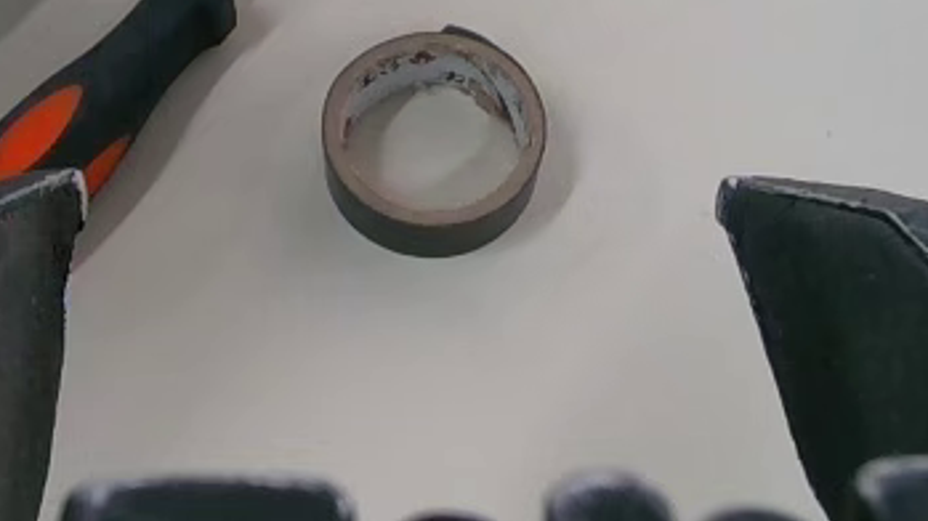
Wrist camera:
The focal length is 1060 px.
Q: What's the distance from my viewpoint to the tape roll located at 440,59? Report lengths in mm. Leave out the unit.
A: 242
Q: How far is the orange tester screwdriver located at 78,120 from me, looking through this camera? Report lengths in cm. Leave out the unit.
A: 22.8
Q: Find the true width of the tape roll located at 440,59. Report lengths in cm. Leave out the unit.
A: 4.8
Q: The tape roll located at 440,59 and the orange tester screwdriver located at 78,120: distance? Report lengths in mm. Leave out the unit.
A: 82
